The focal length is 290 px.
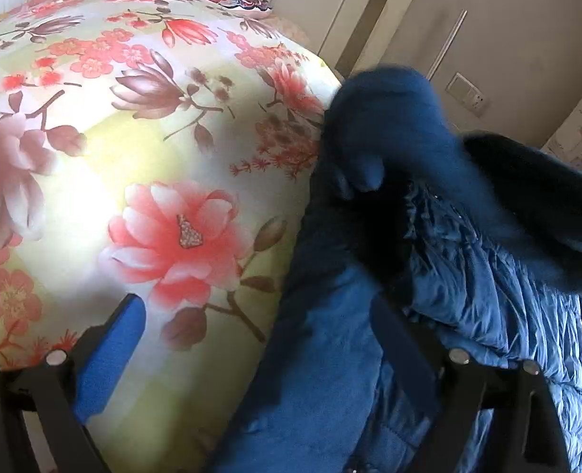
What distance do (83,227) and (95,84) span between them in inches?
3.55

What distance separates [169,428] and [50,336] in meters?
0.06

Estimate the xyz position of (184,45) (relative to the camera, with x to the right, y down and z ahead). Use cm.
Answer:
(-8.3, -15.6, 19.1)

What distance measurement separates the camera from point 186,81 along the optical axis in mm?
180

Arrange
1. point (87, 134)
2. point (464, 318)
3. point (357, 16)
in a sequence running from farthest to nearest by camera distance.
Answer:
point (357, 16), point (464, 318), point (87, 134)

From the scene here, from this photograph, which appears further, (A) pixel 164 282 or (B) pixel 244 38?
(B) pixel 244 38

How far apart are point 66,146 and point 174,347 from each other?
11.1 centimetres

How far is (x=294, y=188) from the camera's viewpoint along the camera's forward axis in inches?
8.13

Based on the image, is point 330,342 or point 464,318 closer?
point 330,342

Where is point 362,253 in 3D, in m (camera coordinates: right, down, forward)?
(0.039, 0.009, 0.155)

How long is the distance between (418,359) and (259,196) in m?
0.14

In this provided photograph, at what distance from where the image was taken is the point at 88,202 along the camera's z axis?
0.12 metres

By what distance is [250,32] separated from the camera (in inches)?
10.57

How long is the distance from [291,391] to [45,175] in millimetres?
143

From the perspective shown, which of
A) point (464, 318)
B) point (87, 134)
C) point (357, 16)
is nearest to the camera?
point (87, 134)

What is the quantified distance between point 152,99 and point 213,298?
12.7 centimetres

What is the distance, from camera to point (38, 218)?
0.308 ft

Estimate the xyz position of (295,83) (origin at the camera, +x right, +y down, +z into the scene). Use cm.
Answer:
(0.9, -16.6, 28.9)

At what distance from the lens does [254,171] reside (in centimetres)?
19.9

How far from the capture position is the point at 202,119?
0.596 feet

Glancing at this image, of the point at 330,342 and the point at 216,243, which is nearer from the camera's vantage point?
the point at 330,342

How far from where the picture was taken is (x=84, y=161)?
0.12 meters

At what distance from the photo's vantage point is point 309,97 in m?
0.30
